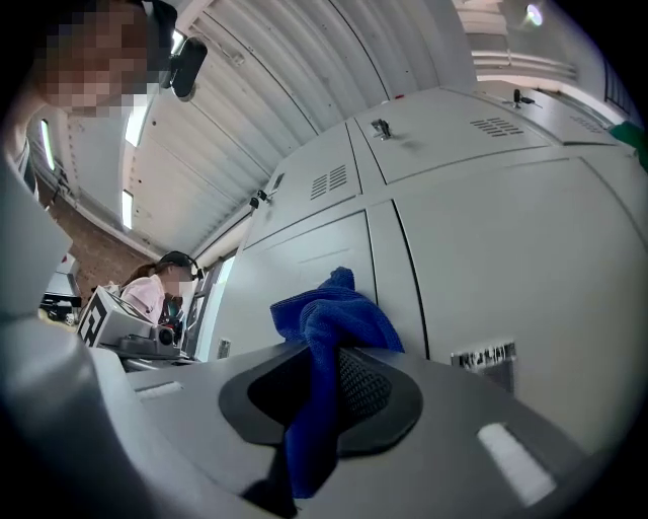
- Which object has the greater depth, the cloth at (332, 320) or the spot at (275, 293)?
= spot at (275, 293)
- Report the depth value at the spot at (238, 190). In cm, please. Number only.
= 177.9
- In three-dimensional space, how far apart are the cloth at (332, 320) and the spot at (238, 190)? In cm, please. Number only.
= 226.6
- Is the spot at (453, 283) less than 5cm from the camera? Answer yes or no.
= no
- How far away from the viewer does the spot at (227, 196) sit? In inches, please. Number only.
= 72.6
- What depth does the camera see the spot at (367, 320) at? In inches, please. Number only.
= 3.9
